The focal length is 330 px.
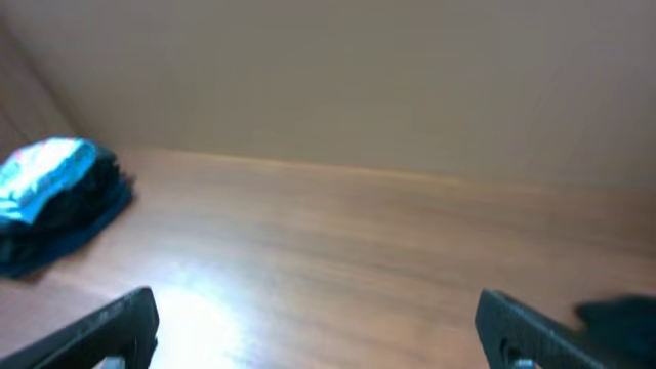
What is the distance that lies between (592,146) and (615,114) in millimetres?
53

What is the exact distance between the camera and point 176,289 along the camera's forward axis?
490 mm

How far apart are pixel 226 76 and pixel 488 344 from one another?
2.069ft

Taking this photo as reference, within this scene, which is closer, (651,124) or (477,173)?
(651,124)

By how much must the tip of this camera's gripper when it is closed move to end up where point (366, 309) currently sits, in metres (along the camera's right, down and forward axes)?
(0.053, 0.124, 0.325)

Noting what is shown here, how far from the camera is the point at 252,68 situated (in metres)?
0.59

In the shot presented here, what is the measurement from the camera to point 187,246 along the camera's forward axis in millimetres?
556

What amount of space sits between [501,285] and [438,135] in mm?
250

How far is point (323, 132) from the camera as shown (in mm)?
632

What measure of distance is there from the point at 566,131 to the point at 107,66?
87.7cm

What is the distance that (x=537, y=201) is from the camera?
513 mm

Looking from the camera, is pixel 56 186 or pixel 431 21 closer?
pixel 431 21

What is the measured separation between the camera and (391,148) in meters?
0.60

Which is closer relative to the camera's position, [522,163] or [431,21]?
[431,21]

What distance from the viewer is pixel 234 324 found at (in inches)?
16.94

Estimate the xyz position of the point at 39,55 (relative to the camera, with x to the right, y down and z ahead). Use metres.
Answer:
(-0.672, -0.300, 0.775)

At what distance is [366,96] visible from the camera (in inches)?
21.73

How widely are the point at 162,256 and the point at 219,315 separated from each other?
172 mm

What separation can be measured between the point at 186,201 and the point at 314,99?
321 millimetres

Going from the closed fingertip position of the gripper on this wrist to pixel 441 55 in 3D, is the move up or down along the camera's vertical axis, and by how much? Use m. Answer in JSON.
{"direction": "up", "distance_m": 0.215}

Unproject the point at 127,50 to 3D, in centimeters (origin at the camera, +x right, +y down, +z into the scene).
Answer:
(-40.0, -26.9, 66.8)

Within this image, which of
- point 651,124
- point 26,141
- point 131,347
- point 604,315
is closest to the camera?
point 131,347

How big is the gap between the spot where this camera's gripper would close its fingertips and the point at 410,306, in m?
0.35

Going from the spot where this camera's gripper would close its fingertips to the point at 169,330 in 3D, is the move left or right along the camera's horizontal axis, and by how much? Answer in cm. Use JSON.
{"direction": "left", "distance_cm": 20.6}

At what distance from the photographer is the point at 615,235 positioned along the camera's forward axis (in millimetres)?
445

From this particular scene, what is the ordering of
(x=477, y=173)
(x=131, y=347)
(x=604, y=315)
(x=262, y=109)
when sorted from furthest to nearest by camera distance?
(x=262, y=109), (x=477, y=173), (x=604, y=315), (x=131, y=347)

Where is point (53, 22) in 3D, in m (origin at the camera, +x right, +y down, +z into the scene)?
(-0.567, -0.337, 0.689)
